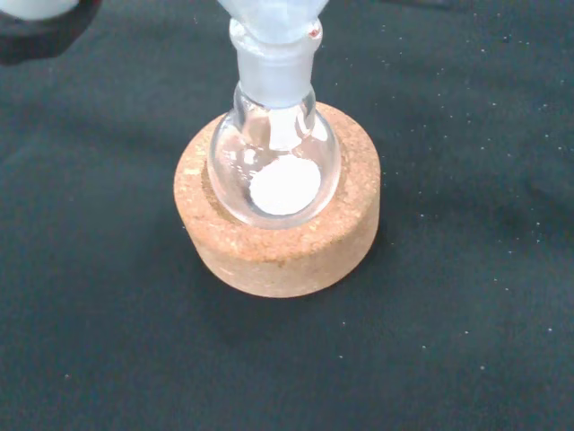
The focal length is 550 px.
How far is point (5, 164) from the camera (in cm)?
26.2
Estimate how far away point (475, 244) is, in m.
0.214
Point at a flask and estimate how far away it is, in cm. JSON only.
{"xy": [273, 162], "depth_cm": 18.6}
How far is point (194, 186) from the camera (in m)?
0.206
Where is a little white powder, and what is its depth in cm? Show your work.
Location: (284, 186)
Edges: (257, 206), (316, 165)
Span in the image = √((316 - 257)² + (206 - 165)²) = 72 px
Physical span ≈ 2.5 cm
Depth = focal length × physical span / span in the image = 550 × 2.5 / 72 = 19.1 cm
